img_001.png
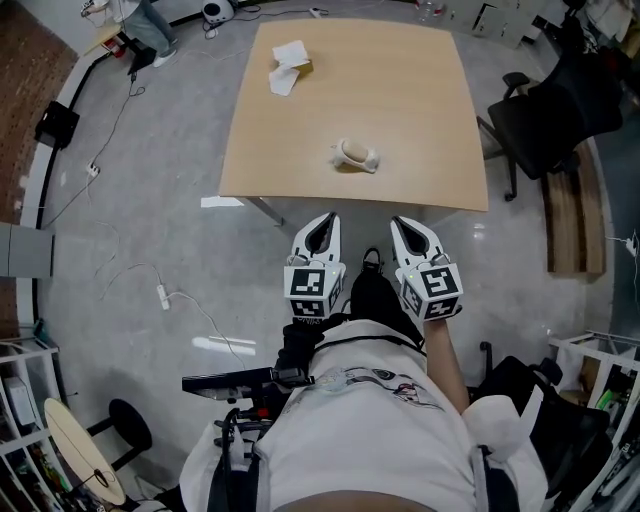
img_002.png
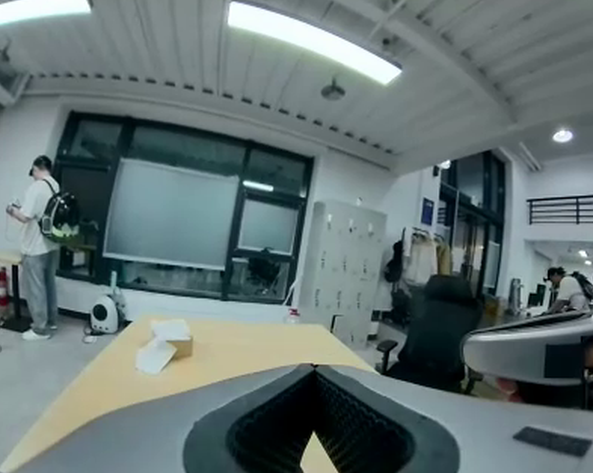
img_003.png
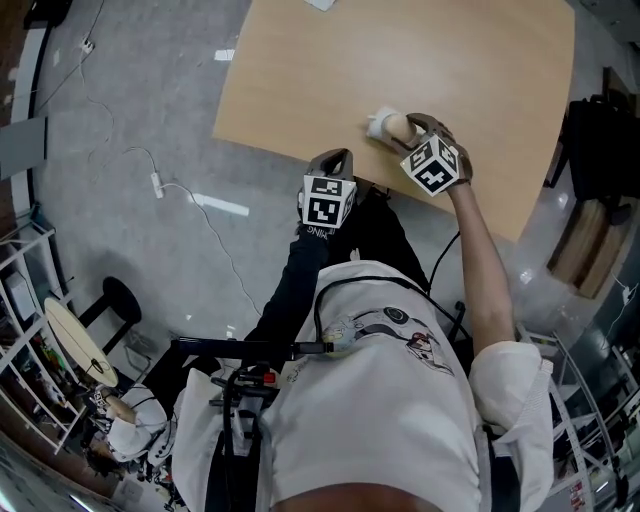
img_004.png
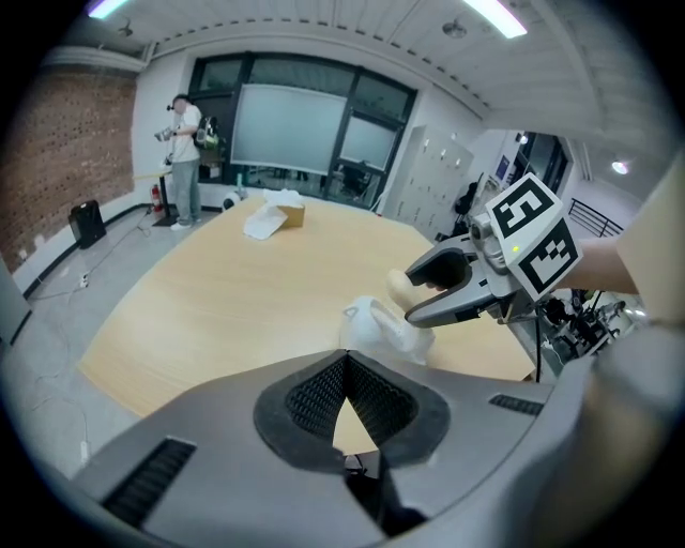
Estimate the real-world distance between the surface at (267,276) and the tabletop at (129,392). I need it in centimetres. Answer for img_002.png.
That's roughly 265 centimetres.
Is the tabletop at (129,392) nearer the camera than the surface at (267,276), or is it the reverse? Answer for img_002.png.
The tabletop at (129,392), by the look of it.
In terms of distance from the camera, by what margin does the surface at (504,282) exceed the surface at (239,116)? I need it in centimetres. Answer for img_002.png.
My estimate is 215 centimetres.
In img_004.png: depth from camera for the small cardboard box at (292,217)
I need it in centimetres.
50 centimetres, roughly.
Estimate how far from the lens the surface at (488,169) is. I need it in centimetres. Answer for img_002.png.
Depth: 479 centimetres.
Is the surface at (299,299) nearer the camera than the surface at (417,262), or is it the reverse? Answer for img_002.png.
the surface at (299,299)
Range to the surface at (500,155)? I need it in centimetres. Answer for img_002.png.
The surface at (500,155) sits about 484 centimetres away.
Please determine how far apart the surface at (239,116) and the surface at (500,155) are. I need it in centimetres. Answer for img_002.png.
They're about 675 centimetres apart.
